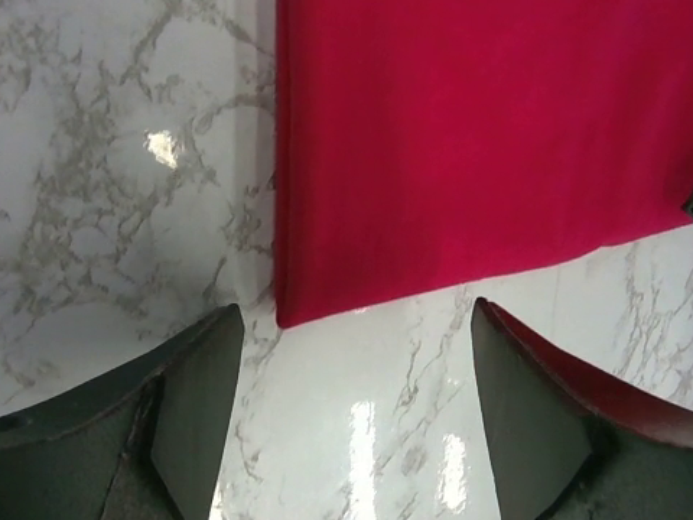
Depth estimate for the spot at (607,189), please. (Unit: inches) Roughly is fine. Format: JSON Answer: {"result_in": 9}
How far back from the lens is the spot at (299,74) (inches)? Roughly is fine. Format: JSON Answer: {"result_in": 5}
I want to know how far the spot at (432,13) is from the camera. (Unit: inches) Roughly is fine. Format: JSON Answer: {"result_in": 6}
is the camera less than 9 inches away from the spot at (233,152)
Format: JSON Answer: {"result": true}
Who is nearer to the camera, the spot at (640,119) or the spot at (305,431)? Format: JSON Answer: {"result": "spot at (305,431)"}
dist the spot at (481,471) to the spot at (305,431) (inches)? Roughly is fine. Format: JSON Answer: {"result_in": 4}
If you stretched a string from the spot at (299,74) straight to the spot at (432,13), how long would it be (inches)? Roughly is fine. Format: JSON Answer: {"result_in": 2}
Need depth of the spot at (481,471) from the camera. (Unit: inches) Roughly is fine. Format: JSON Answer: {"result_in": 10}
